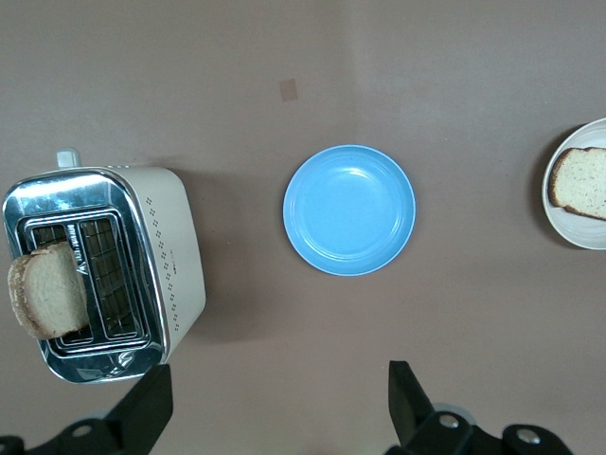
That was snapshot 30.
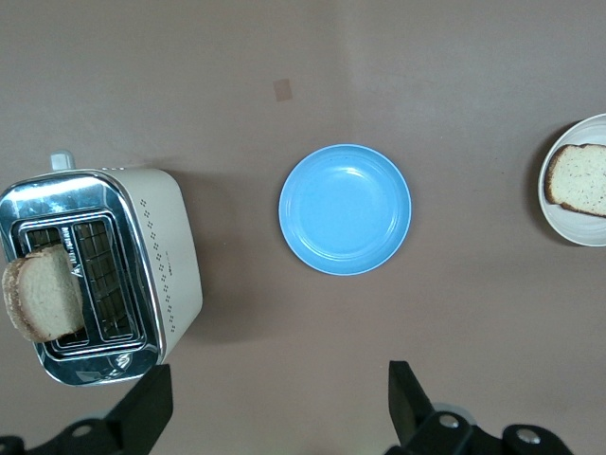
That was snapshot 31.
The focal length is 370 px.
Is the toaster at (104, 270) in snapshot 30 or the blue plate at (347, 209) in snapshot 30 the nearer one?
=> The toaster is closest.
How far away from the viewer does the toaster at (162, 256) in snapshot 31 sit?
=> Roughly 0.447 m from the viewpoint.
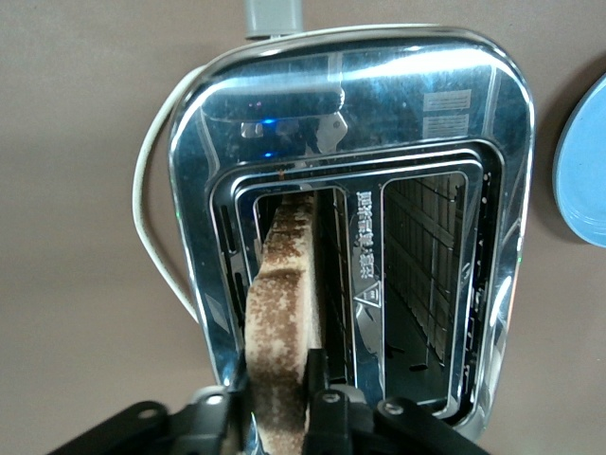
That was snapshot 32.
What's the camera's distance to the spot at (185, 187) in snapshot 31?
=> Roughly 0.569 m from the viewpoint.
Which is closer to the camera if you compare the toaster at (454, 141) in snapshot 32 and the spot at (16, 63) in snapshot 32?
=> Should be the toaster at (454, 141) in snapshot 32.
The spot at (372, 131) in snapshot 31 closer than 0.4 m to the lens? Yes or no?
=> no
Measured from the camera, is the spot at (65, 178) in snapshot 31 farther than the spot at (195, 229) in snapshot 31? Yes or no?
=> no
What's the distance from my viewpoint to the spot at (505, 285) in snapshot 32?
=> Roughly 0.176 m from the viewpoint.
